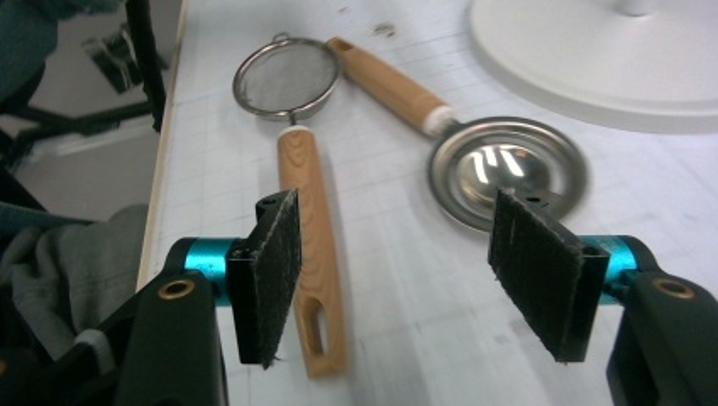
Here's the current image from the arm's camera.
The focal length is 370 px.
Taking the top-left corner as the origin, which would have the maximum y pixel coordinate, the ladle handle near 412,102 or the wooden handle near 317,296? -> the wooden handle
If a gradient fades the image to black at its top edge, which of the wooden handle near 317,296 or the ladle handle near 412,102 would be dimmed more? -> the ladle handle
